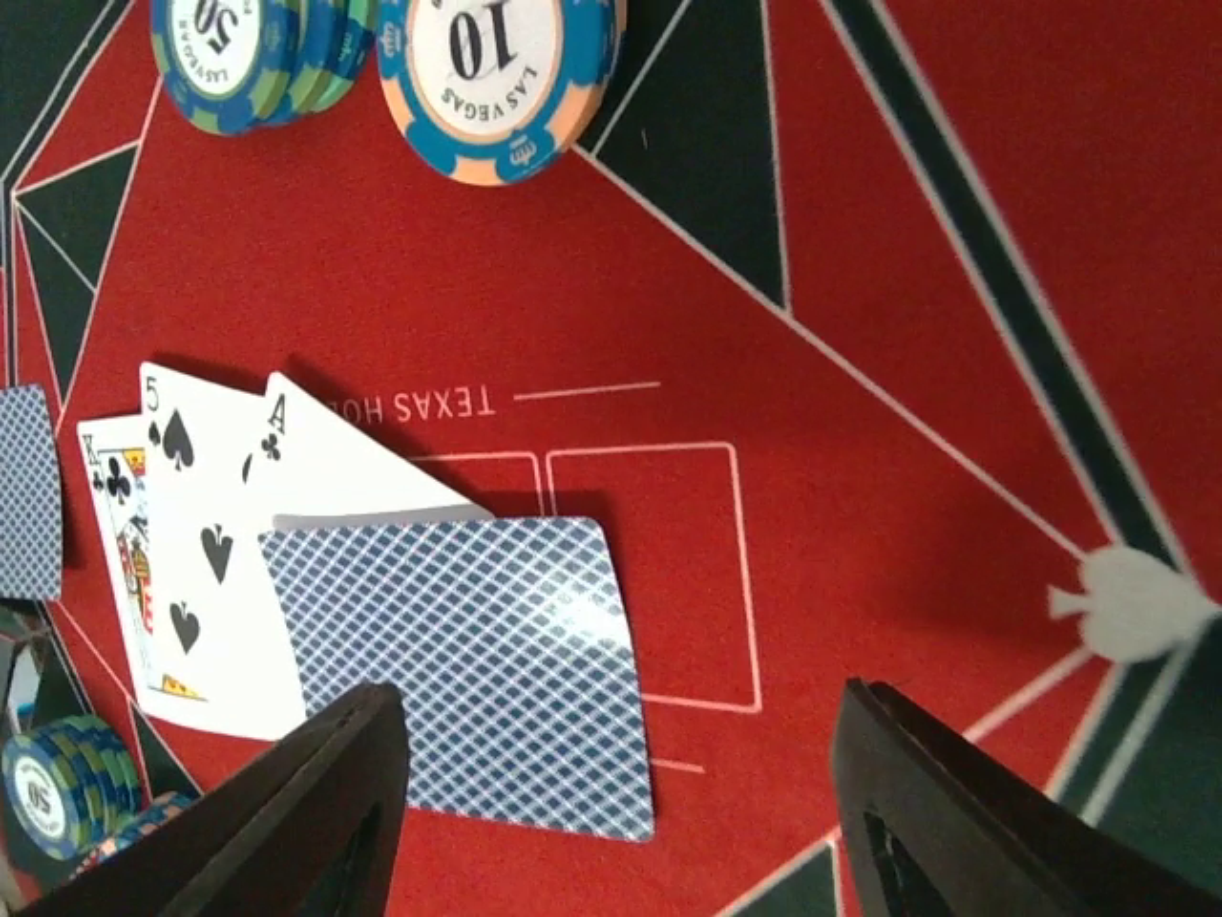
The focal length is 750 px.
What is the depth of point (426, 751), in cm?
15.6
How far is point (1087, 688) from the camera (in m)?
0.099
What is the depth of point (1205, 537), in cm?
9.0
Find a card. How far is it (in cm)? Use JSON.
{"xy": [218, 621], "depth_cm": 18.4}
